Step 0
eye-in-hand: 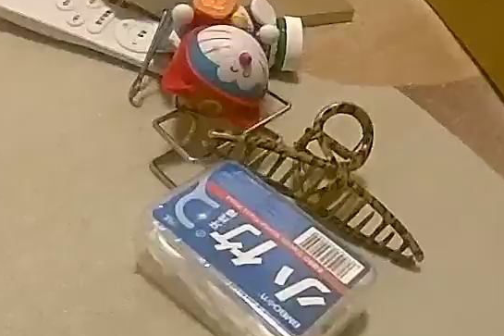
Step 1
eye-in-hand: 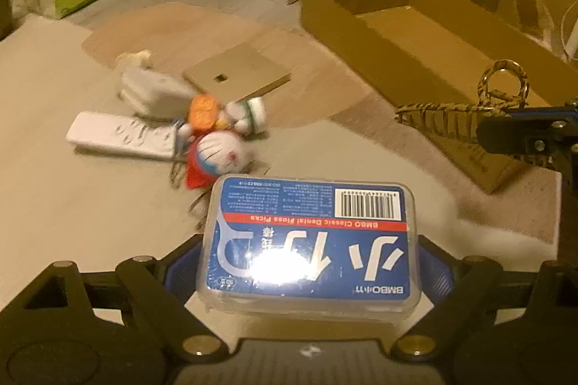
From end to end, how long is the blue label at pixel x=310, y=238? Roughly 71 mm.
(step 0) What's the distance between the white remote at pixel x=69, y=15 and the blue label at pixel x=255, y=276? The distance is about 209 mm.
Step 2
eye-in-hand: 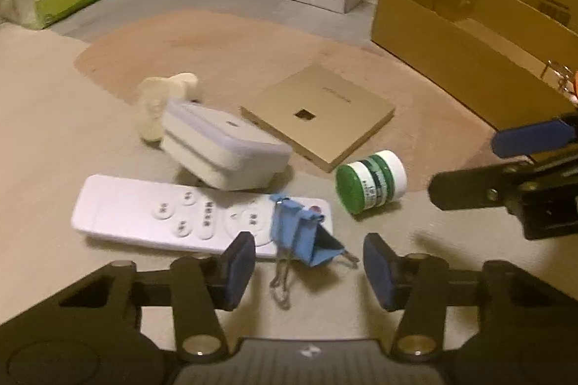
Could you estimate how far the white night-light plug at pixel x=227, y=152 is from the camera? Depth: 174 mm.
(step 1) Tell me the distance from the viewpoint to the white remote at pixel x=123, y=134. Around 301 mm.
